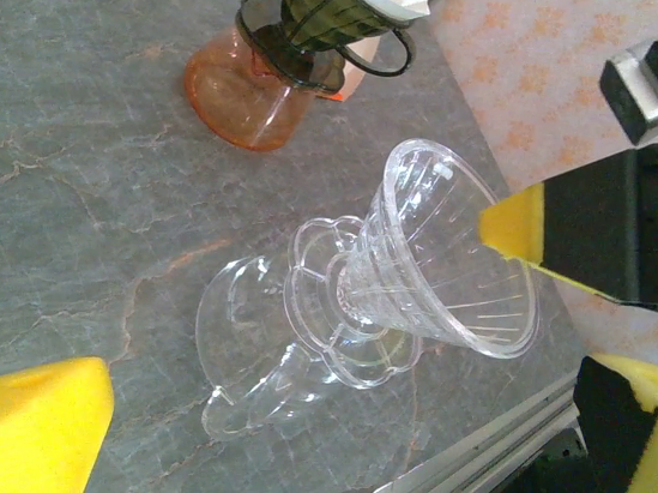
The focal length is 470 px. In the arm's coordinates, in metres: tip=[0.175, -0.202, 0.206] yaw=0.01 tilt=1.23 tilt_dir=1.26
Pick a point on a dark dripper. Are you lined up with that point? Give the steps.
Dark dripper: at (317, 2)
Where the gripper would land if lowered vertically: (55, 484)
Error right in the image ≈ 0.027 m
Error up in the image ≈ 0.247 m
Image right, in the arm's axes = (cos(yaw), sin(yaw)) = (cos(0.01), sin(0.01)) = (1.000, 0.010)
Image up, in the arm's axes = (-sin(yaw), cos(yaw)) = (-0.010, 1.000)
Move = error right × image right + error up × image up = 0.027 × (1.000, 0.010) + 0.247 × (-0.010, 1.000) = (0.025, 0.247) m
Goal = tip + move = (0.175, -0.202) + (0.025, 0.247) = (0.200, 0.045) m
Distance to move = √(0.025² + 0.247²) = 0.248 m
Lined up (within 0.02 m)? 0.248 ≥ 0.02, so no
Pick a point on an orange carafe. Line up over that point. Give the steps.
Orange carafe: at (240, 92)
Where the gripper would land if lowered vertically: (55, 484)
Error right in the image ≈ 0.027 m
Error up in the image ≈ 0.245 m
Image right, in the arm's axes = (cos(yaw), sin(yaw)) = (cos(0.01), sin(0.01)) = (1.000, 0.010)
Image up, in the arm's axes = (-sin(yaw), cos(yaw)) = (-0.010, 1.000)
Move = error right × image right + error up × image up = 0.027 × (1.000, 0.010) + 0.245 × (-0.010, 1.000) = (0.025, 0.245) m
Goal = tip + move = (0.175, -0.202) + (0.025, 0.245) = (0.200, 0.043) m
Distance to move = √(0.025² + 0.245²) = 0.246 m
Lined up already (within 0.02 m)? 0.246 ≥ 0.02, so no
